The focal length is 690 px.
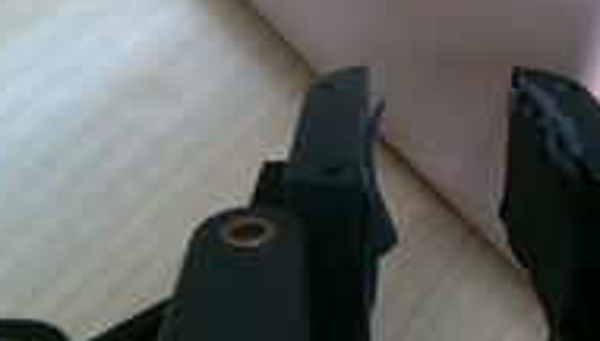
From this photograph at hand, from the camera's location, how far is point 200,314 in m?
0.06

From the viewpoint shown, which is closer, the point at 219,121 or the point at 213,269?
the point at 213,269

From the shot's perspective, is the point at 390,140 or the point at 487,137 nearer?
the point at 487,137

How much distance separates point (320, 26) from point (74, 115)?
48 millimetres

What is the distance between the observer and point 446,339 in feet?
0.46

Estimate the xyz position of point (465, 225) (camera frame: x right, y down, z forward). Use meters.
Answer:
(0.035, 0.012, 0.144)

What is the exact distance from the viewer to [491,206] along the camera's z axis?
130mm

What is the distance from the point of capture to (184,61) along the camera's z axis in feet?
0.45

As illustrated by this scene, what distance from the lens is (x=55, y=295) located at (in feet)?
0.41

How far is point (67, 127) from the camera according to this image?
0.424 ft

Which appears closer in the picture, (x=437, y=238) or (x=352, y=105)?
(x=352, y=105)

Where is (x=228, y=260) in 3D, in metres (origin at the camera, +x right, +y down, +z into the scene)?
(-0.007, 0.009, 0.070)

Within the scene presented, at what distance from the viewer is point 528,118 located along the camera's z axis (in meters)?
0.09

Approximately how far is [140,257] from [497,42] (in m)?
0.07

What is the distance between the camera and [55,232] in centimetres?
12.6

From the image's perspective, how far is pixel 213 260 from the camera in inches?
2.76

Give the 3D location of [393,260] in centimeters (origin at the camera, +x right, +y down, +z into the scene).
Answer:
(1.9, 1.8, 13.9)

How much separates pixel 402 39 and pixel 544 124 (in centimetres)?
4.0

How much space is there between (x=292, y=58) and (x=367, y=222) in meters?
0.07

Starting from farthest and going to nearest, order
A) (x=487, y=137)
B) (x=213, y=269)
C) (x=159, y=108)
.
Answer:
(x=159, y=108) → (x=487, y=137) → (x=213, y=269)

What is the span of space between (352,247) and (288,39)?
67 mm

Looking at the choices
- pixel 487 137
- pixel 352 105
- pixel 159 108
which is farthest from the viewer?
pixel 159 108
